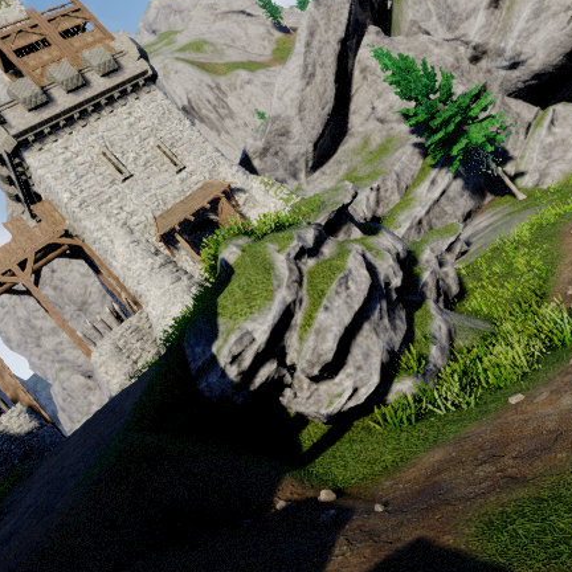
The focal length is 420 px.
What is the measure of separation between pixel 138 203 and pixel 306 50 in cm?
1878

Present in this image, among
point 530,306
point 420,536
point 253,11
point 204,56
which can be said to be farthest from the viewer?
point 253,11

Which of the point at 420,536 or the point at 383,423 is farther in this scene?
the point at 383,423

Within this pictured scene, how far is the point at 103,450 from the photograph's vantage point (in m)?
10.2

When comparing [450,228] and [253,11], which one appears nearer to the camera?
[450,228]

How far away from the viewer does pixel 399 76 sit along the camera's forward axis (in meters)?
26.4

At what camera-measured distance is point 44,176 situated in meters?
22.7

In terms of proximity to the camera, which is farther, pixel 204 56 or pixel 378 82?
pixel 204 56

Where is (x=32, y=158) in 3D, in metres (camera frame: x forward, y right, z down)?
(22.59, -14.57, -7.33)

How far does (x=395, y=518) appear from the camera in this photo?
621cm

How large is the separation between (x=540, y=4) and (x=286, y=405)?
32.5 meters

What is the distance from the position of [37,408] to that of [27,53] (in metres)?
23.4

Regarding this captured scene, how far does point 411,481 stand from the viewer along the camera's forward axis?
7.67 metres

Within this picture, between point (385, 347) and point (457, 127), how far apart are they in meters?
21.9

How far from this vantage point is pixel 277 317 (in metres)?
9.72

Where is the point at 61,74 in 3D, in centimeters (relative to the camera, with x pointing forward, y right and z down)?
(2350, -1362, -1280)

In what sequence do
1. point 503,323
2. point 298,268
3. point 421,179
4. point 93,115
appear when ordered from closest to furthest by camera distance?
1. point 298,268
2. point 503,323
3. point 93,115
4. point 421,179

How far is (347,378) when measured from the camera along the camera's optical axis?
1017 cm

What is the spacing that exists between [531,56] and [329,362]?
1215 inches

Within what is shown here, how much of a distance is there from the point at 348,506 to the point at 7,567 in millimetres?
6176

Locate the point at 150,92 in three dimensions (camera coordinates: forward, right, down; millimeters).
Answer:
(26499, -9084, -12979)

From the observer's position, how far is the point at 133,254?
2278cm

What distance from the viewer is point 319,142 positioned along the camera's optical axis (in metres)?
33.7
